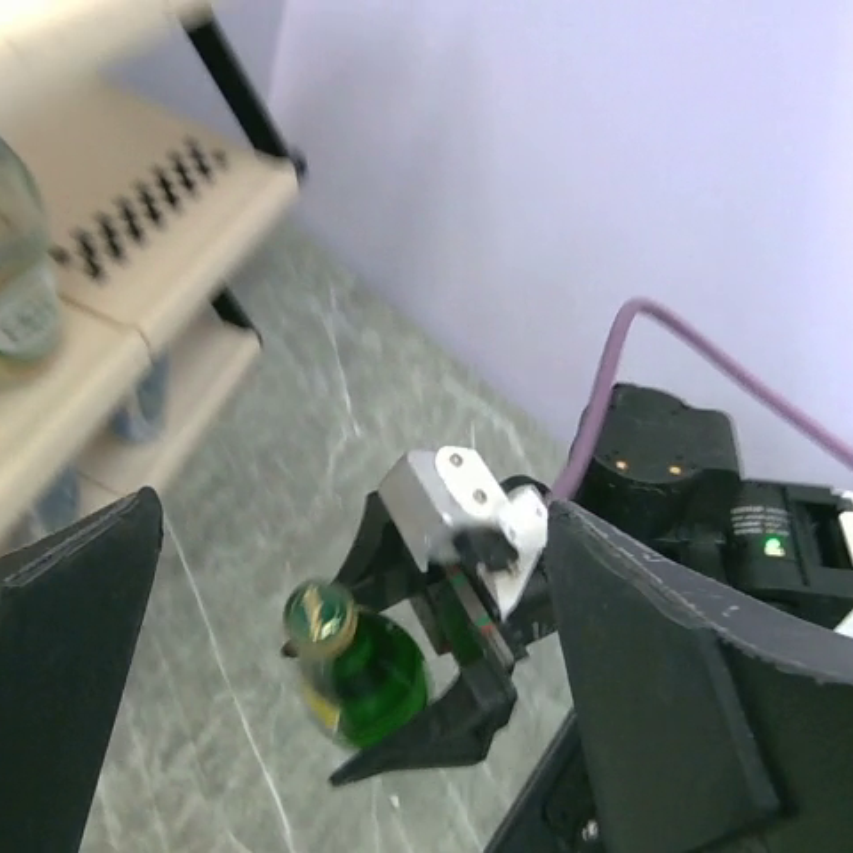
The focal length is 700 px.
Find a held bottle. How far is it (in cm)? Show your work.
Pixel: (366, 672)
Endpoints: (300, 689), (398, 624)
Apparent span = sqrt((398 - 300)^2 + (689 - 624)^2) = 118 px
Real span ≈ 5.6 cm
Depth = focal length * real span / apparent span = 700 * 5.6 / 118 = 33.2 cm
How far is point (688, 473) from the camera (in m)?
0.291
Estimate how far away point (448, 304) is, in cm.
84.7
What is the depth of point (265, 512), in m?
0.634
